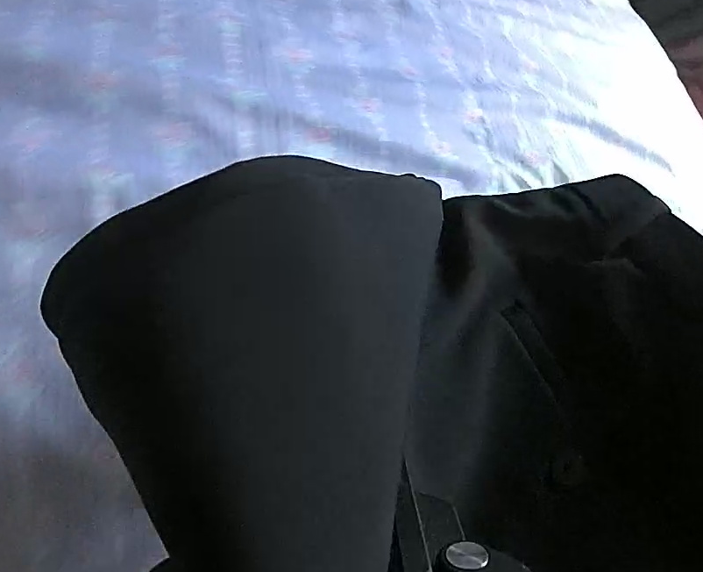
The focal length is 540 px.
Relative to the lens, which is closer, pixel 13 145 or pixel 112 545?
pixel 112 545

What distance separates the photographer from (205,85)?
15.76 inches

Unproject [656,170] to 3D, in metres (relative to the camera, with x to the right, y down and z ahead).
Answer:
(0.403, -0.157, 0.623)

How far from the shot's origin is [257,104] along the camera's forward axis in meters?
0.411

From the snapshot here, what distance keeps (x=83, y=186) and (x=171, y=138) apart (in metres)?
0.075

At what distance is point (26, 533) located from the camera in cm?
24.0

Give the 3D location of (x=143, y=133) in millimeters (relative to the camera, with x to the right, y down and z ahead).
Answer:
(-151, -112, 363)

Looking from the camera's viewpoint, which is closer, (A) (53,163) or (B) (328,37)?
(A) (53,163)

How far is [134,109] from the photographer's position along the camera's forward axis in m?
0.368

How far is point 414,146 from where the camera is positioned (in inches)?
17.97

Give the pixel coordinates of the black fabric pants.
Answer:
(608, 354)

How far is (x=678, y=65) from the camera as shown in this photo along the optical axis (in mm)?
1253

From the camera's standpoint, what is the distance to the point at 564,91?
60.0 centimetres

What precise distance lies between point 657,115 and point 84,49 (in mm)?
754

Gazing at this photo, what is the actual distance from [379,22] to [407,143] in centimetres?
16.1

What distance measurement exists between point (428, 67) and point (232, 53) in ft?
0.653

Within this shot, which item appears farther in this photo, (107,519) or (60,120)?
(60,120)

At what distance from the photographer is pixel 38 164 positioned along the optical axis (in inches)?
12.72
